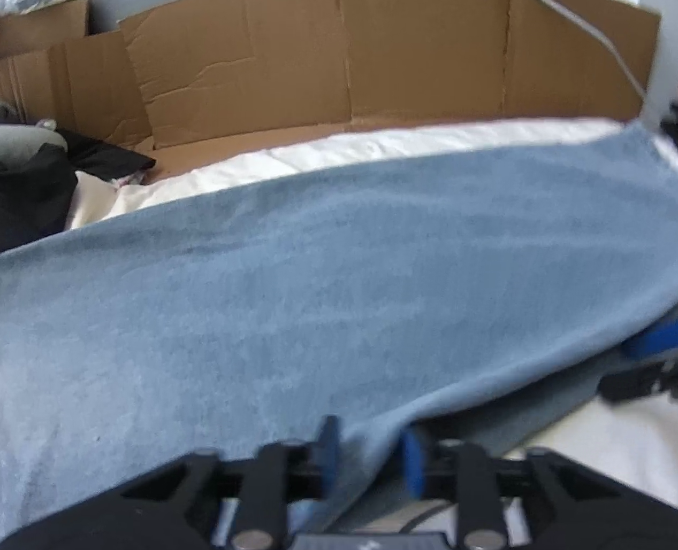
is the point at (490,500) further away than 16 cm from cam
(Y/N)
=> N.
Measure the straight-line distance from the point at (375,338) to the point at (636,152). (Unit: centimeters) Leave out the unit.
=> 38.3
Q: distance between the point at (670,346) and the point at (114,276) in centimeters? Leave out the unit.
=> 35.4
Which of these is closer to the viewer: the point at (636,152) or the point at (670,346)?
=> point at (670,346)
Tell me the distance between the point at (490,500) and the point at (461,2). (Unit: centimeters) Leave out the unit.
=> 54.9
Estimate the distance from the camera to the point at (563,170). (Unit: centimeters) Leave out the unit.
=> 30.9
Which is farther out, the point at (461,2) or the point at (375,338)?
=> point at (461,2)
